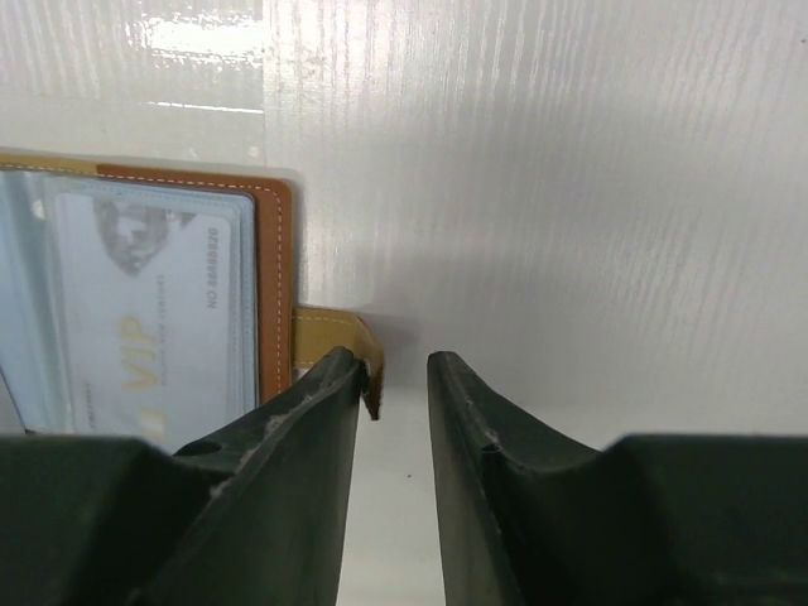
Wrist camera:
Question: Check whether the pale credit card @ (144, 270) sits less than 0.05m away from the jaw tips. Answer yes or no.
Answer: No

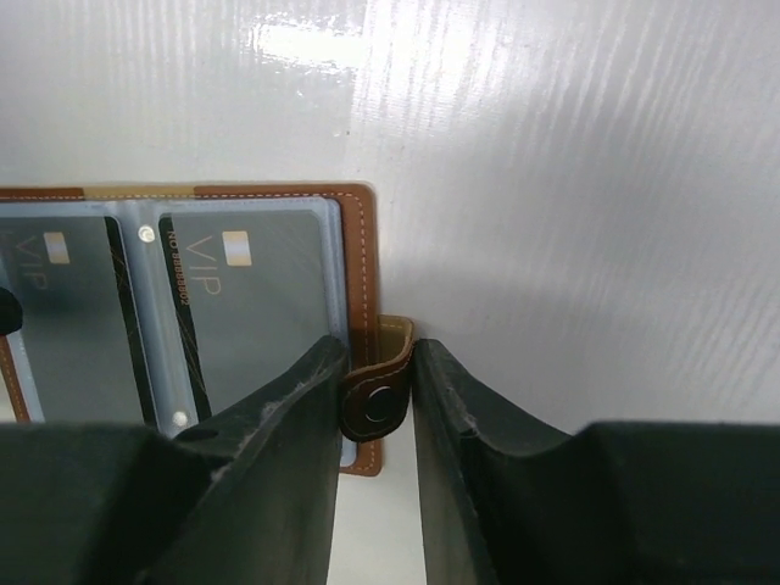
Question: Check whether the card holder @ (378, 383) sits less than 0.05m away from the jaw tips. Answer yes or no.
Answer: Yes

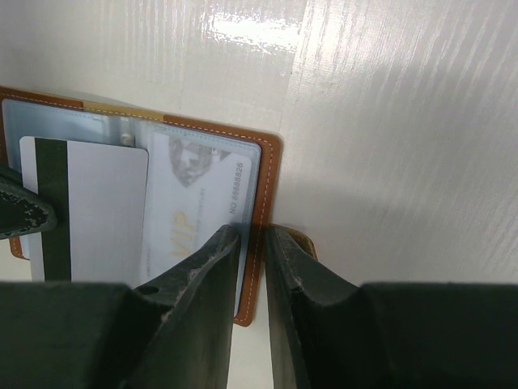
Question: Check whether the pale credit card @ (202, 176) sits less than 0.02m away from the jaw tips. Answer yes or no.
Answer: No

